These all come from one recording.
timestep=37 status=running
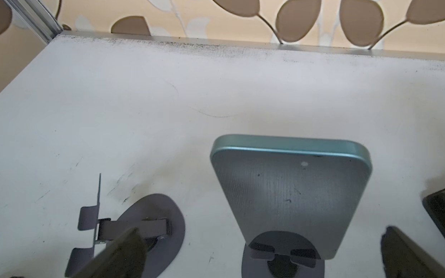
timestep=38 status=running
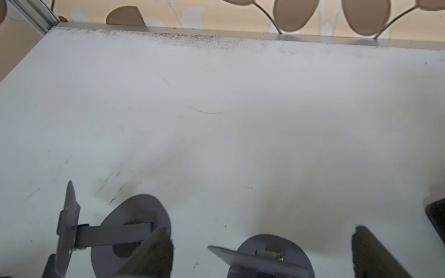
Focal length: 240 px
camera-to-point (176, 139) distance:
34.0 cm.
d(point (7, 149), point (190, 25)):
32.6 cm.
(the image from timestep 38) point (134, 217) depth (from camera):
30.5 cm.
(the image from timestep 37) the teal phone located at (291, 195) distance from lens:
12.5 cm.
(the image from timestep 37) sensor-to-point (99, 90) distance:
43.8 cm.
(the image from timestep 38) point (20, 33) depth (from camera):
55.3 cm.
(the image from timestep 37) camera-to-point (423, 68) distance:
31.9 cm.
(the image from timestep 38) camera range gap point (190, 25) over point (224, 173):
15.9 cm.
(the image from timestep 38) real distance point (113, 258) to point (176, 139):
13.4 cm.
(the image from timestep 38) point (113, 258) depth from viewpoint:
29.2 cm.
